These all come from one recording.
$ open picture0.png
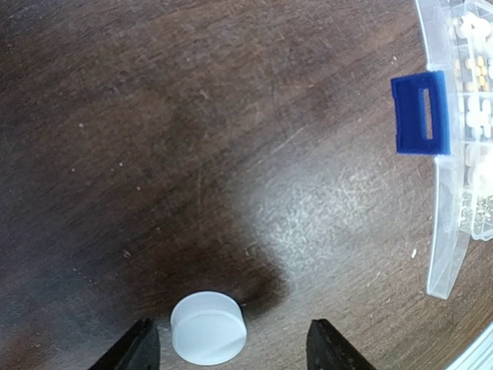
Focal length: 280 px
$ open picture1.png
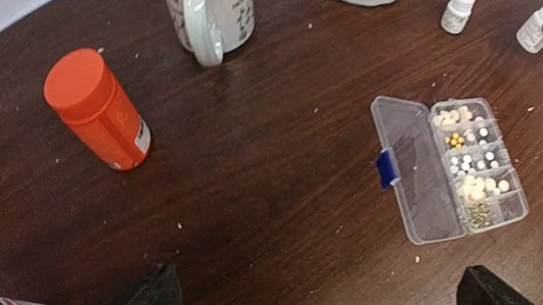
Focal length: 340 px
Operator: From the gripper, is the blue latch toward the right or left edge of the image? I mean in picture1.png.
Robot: right
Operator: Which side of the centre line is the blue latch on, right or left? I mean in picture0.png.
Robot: right
